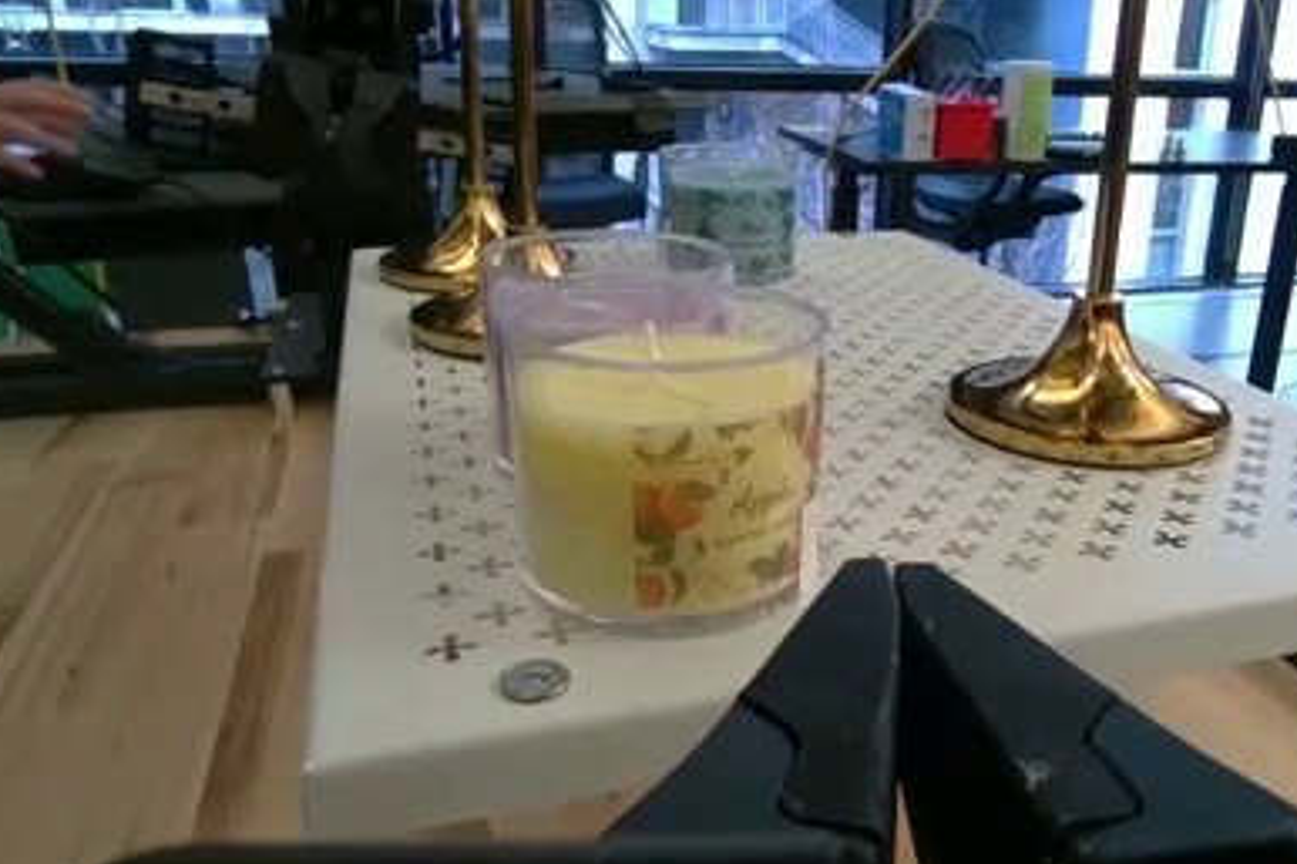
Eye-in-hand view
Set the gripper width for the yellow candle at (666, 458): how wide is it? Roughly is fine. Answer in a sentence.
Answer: The physical width of the yellow candle at (666, 458) comes out to 5 centimeters.
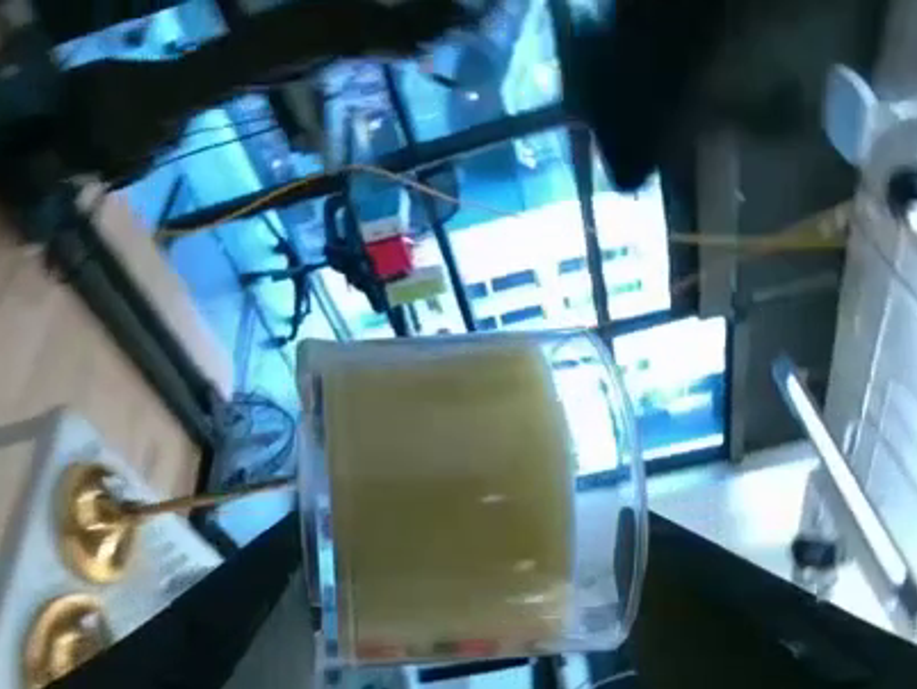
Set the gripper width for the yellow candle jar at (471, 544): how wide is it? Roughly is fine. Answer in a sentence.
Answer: The physical width of the yellow candle jar at (471, 544) comes out to 5 centimeters.
